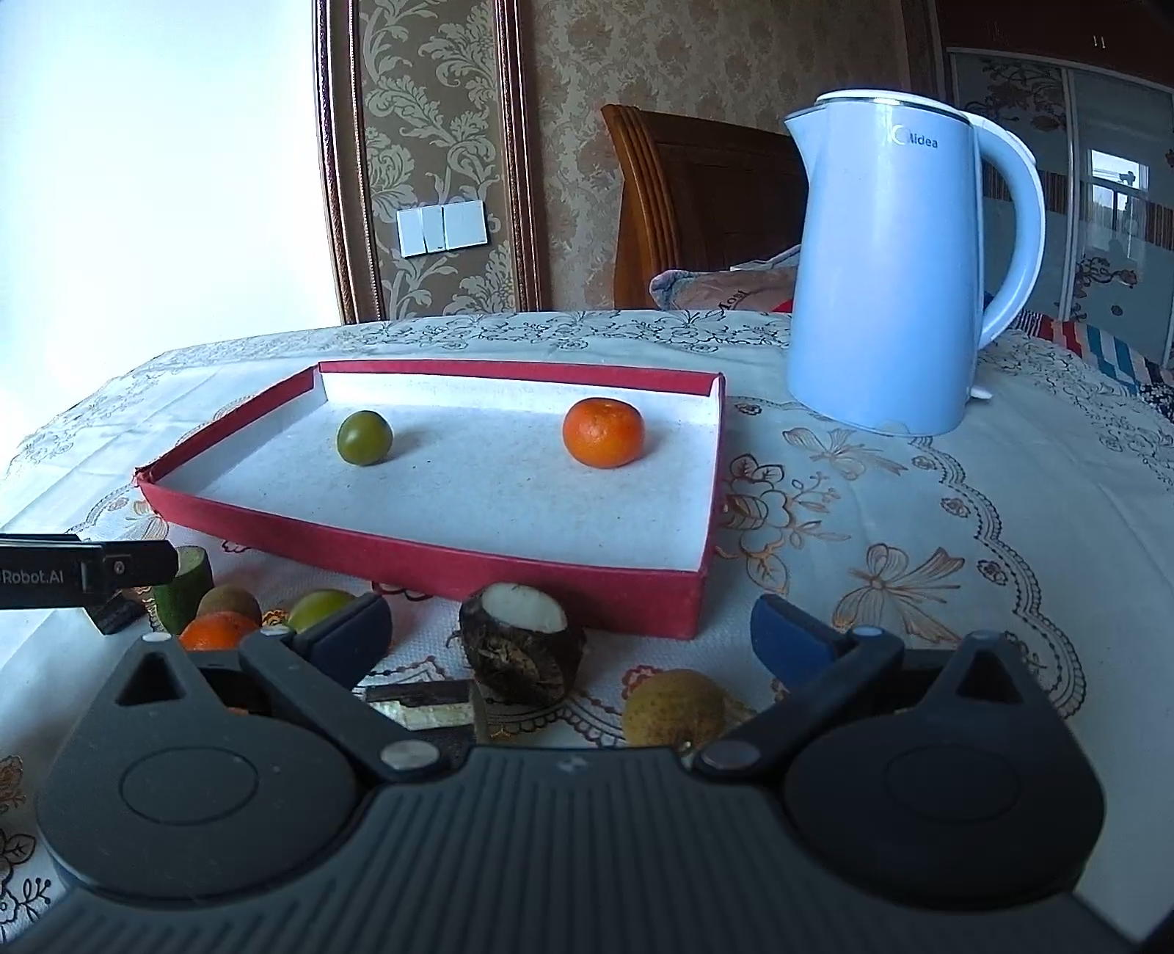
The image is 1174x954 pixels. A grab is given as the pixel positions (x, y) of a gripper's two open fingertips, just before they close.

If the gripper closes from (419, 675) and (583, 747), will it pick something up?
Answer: No

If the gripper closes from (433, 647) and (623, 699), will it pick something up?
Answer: Yes

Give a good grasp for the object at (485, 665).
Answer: [[410, 671], [645, 652]]

